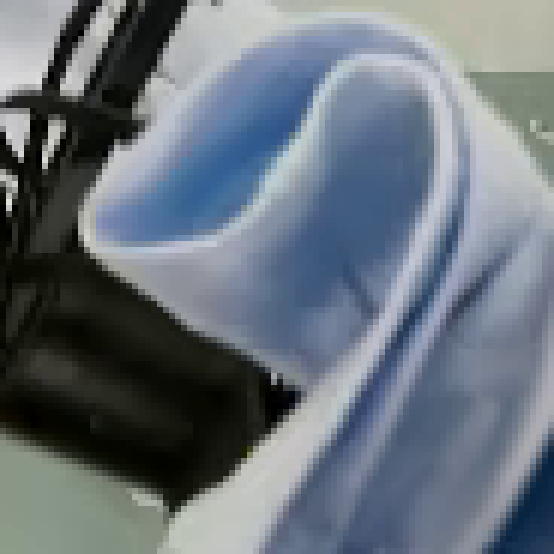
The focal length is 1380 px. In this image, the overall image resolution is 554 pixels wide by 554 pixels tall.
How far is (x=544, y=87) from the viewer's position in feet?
1.436

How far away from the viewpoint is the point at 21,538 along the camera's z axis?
51.7cm

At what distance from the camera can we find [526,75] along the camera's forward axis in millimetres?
441

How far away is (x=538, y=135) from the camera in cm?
43.8

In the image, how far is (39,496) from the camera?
51.4 centimetres

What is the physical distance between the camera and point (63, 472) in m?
0.511
